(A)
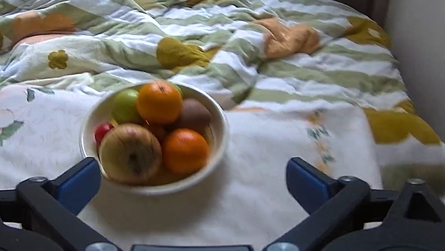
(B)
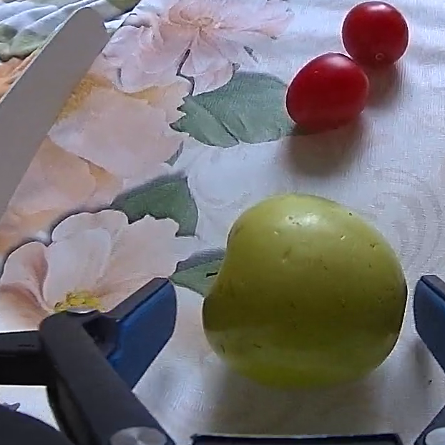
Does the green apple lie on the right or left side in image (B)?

right

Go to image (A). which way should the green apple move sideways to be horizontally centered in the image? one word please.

right

